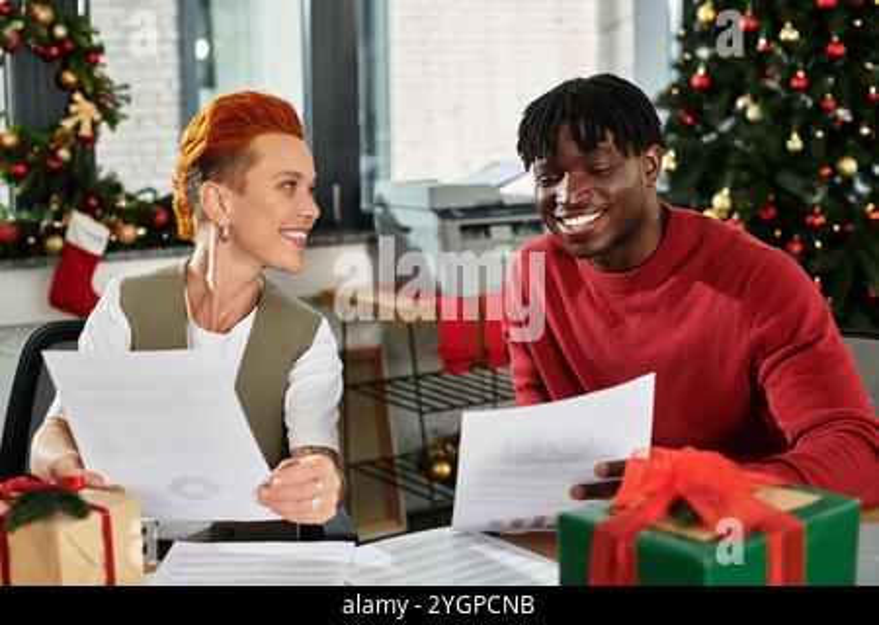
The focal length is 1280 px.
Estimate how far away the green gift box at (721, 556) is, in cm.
108.6
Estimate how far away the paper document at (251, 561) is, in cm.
141.1
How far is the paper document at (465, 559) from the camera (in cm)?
142.9
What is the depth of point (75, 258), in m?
3.60
